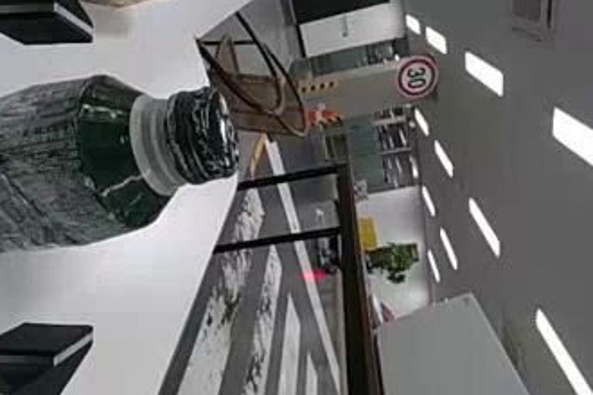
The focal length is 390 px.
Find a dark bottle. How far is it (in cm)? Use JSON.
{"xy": [79, 151], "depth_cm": 13.6}
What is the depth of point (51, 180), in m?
0.14
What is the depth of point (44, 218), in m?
0.15
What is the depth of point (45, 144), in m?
0.14
